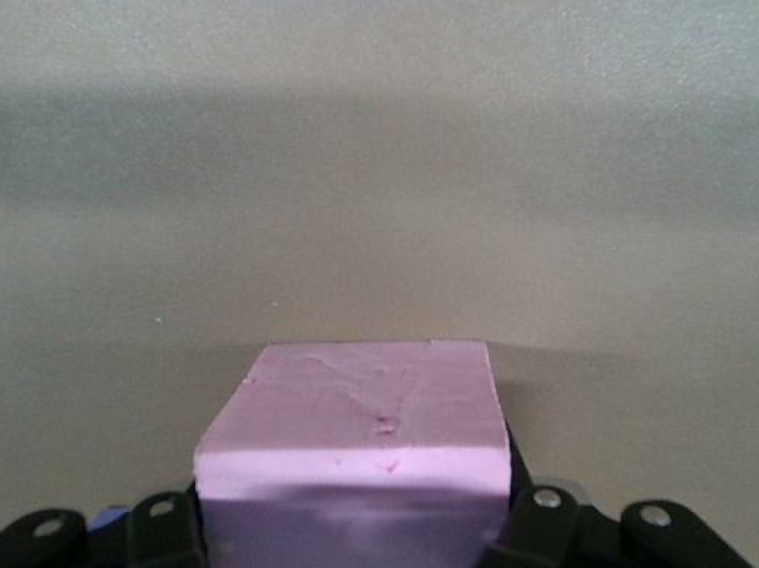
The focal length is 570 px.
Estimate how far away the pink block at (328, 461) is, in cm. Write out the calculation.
Actual size ≈ 6.0 cm
Edge pixels: (195, 461), (508, 461)
Apparent size = 508 - 195 = 313 px
Distance from the camera = focal length × actual size / apparent size = 570 × 6.0 / 313 = 10.9 cm
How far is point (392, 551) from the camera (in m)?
0.110
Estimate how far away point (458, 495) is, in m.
0.108
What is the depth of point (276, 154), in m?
0.152
